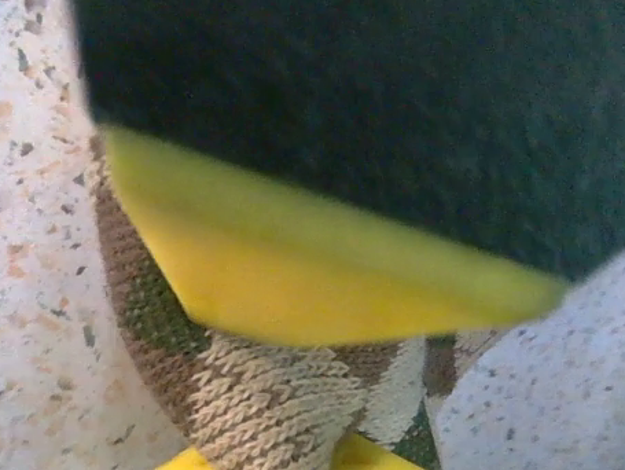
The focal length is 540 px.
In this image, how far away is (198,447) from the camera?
0.067 m

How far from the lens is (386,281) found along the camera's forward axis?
0.123 ft

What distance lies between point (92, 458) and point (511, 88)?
0.098m

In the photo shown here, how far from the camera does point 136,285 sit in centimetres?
6.6

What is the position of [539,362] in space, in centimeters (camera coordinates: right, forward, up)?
(6.8, 16.4, -3.9)

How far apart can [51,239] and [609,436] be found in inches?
7.50

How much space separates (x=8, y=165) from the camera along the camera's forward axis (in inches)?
3.42

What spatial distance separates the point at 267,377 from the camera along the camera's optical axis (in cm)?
6.5

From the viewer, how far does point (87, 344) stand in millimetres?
95

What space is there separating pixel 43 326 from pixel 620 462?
0.199 meters

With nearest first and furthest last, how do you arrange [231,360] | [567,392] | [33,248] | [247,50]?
[247,50] < [231,360] < [33,248] < [567,392]

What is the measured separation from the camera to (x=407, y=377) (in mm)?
87

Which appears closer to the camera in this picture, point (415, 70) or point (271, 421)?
point (415, 70)

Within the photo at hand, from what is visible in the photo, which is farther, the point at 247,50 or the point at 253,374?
the point at 253,374

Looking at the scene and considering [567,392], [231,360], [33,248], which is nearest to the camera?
[231,360]

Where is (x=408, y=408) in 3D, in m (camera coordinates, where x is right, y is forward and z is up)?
(0.017, 0.092, -0.030)

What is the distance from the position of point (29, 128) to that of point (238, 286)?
6.3 centimetres

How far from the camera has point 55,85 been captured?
9.0 centimetres

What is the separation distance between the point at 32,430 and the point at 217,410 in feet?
0.159

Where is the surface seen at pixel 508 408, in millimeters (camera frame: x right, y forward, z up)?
(58, 159, -51)

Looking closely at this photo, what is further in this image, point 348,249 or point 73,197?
point 73,197

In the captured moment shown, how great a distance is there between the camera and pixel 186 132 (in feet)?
0.103

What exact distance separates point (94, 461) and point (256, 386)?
2.10 inches
